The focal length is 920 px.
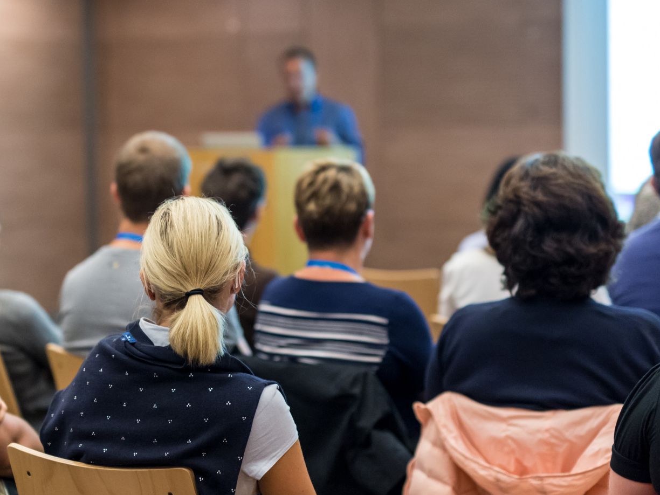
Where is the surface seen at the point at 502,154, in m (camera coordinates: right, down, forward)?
(1.14, -0.62, 6.05)

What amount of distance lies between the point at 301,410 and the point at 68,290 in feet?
3.47

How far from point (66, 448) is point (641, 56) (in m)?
4.85

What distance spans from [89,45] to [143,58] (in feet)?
1.57

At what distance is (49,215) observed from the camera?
7.08 meters

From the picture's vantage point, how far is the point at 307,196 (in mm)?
2513

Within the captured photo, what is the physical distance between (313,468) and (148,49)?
5.65 metres

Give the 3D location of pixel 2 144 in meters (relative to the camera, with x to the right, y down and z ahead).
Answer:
(-2.38, -0.75, 6.68)

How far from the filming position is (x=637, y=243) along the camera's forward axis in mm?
2473

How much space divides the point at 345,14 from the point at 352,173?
13.4 feet

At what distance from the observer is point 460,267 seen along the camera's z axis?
2971 millimetres

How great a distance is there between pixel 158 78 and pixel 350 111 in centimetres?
188

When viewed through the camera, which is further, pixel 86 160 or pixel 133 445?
pixel 86 160

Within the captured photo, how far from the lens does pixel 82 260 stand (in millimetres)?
7475

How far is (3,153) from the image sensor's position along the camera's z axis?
6690 millimetres

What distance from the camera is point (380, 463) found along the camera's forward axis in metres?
2.07

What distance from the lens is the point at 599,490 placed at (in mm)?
1779

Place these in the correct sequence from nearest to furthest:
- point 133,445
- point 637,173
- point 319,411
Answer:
point 133,445 < point 319,411 < point 637,173

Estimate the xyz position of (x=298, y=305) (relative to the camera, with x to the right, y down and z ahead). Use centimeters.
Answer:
(-8, 15, 236)

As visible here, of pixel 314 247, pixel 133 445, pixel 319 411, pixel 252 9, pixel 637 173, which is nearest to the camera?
pixel 133 445

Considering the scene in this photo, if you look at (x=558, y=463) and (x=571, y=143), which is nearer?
(x=558, y=463)

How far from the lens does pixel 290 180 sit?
535cm

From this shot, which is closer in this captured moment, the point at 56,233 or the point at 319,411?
the point at 319,411
